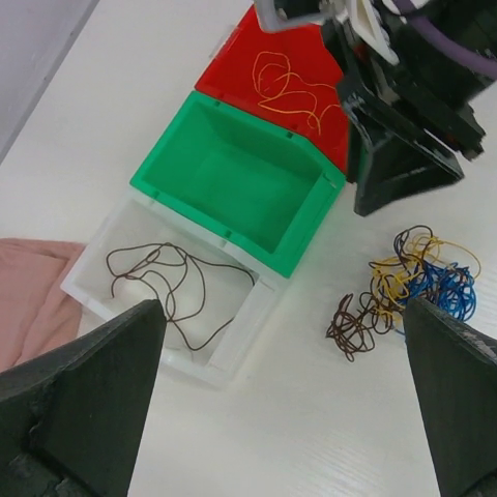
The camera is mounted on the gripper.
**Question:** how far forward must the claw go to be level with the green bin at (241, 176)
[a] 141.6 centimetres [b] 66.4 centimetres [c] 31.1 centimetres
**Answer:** c

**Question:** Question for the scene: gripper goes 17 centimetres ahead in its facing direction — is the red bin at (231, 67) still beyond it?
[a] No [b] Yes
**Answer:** b

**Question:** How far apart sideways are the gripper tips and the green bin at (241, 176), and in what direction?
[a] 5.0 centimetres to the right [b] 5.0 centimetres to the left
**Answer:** b

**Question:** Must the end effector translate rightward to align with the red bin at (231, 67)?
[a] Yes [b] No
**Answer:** b

